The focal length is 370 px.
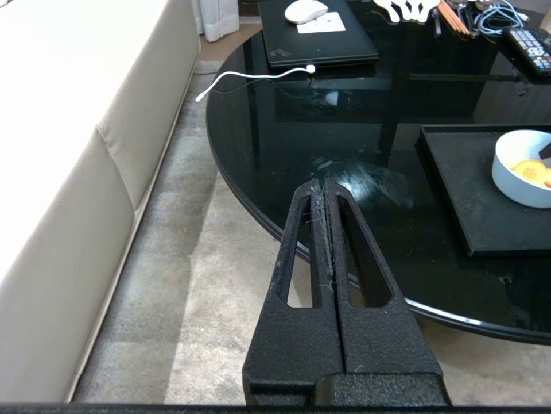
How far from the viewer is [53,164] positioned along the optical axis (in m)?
0.610

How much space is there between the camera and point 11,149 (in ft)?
2.094

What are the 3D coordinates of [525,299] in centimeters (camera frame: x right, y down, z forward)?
(27.7, 10.3, 40.2)

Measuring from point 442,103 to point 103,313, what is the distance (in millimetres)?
755

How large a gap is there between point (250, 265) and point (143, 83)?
519 millimetres

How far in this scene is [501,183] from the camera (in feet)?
1.629

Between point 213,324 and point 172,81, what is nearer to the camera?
point 213,324

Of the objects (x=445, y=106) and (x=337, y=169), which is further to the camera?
(x=445, y=106)

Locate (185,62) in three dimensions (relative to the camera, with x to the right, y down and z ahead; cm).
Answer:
(-31.2, -49.7, 132.4)

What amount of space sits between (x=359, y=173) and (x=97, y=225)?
483 millimetres

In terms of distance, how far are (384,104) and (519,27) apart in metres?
0.454

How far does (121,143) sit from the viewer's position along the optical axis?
79.9 cm

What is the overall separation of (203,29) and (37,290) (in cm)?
189.0

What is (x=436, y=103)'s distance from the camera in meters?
0.678

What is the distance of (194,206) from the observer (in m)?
1.125

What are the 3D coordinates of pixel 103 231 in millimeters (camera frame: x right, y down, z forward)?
(-331, 48, 731)

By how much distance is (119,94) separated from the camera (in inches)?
31.25

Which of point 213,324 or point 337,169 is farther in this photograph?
point 213,324

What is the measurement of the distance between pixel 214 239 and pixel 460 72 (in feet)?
2.344

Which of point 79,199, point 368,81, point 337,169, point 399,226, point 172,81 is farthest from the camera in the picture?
point 172,81

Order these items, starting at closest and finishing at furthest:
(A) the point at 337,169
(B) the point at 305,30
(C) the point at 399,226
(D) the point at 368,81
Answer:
(C) the point at 399,226 < (A) the point at 337,169 < (D) the point at 368,81 < (B) the point at 305,30

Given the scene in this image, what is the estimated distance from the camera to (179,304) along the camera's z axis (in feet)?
2.953

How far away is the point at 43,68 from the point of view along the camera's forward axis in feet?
2.750
